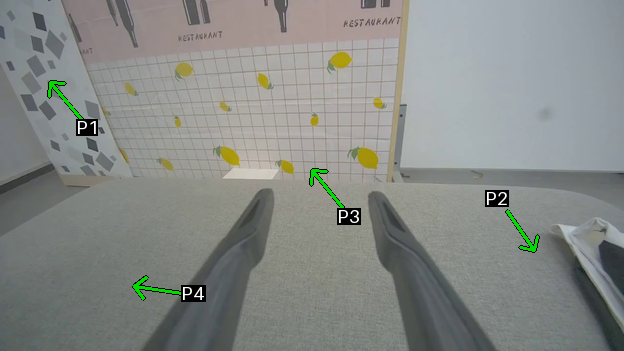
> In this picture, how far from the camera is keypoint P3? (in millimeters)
1014 mm
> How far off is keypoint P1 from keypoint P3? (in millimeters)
1302 mm
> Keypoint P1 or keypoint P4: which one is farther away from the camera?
keypoint P1
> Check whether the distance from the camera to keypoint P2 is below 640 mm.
yes
